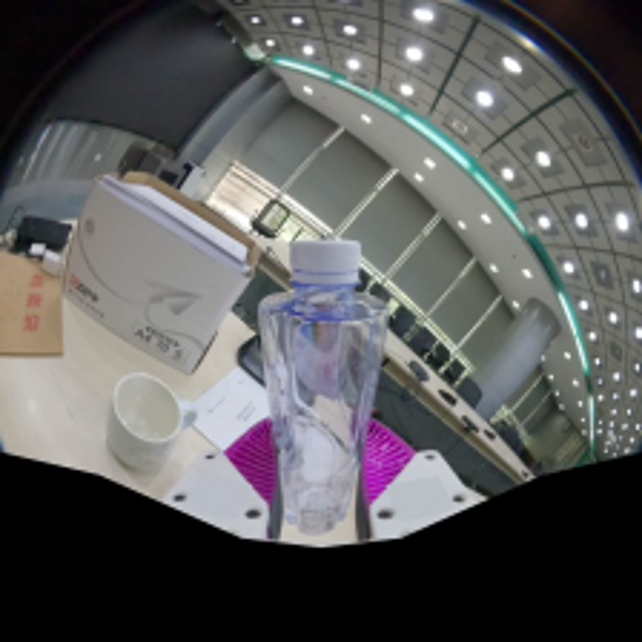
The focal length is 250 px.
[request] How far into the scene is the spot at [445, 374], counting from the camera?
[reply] 5.37 metres.
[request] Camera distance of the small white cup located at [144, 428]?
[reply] 0.23 metres.
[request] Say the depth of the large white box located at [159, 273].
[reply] 0.29 metres.
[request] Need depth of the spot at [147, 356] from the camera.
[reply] 0.34 metres.
